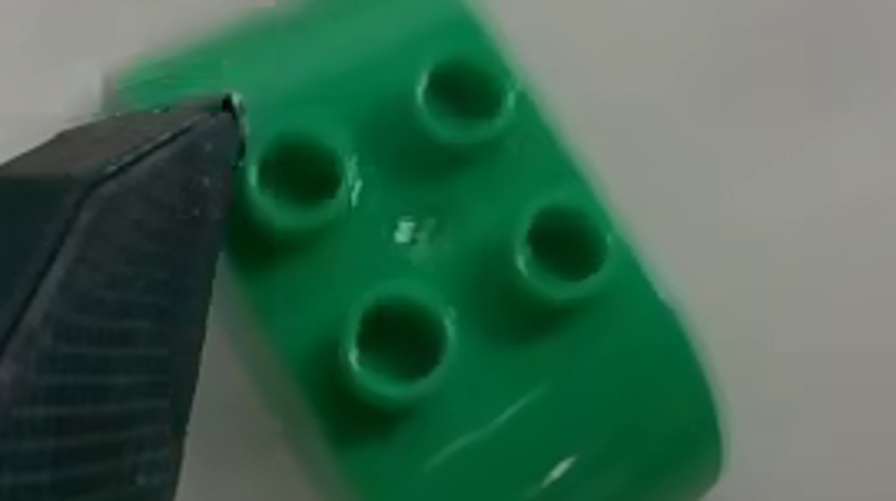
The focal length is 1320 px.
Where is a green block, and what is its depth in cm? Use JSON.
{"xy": [486, 366], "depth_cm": 11.0}
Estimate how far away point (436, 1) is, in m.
0.127
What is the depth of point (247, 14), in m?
0.130
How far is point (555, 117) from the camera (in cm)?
13.0
